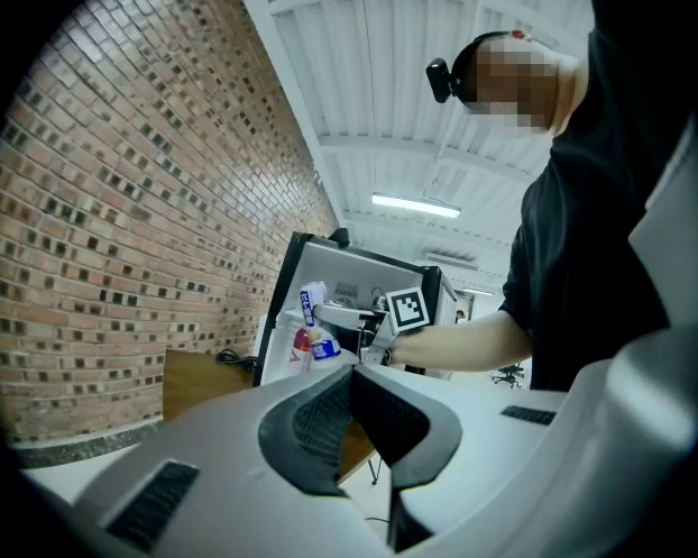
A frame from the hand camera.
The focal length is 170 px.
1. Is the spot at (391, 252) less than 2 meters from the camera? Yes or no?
no
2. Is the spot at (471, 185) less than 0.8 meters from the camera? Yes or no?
no
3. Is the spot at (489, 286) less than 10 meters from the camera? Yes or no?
yes
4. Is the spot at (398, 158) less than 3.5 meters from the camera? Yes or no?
yes
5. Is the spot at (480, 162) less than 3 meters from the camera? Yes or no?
yes
